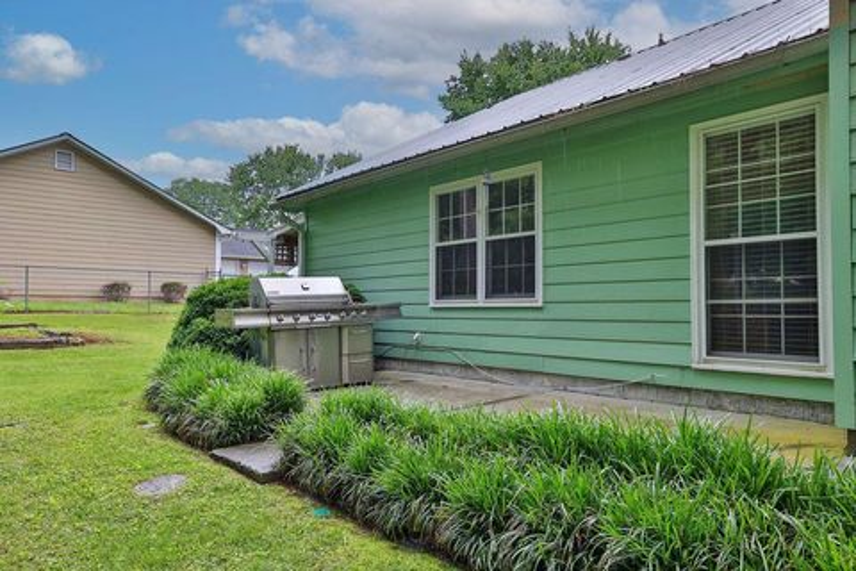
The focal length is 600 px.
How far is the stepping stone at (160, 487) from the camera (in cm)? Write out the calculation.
Opposite edges: (136, 493), (186, 478)
Real span ≈ 31.6 cm
Span in the image = sqrt((186 - 136)^2 + (493 - 478)^2) = 52 px
Depth = focal length * real span / span in the image = 600 * 31.6 / 52 = 364.6 cm
